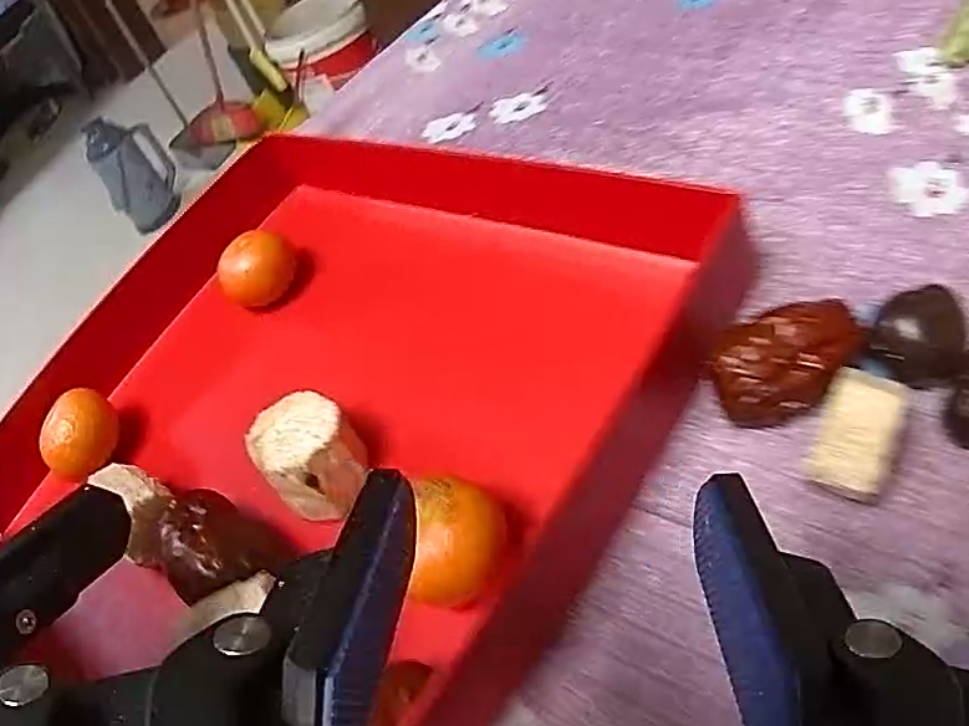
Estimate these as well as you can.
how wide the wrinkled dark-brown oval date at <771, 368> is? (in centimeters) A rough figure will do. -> 3
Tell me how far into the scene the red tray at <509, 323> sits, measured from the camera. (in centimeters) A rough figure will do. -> 25
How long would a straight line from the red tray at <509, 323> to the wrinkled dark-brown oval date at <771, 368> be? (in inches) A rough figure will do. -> 4
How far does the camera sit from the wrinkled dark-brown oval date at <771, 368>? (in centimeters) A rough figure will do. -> 19
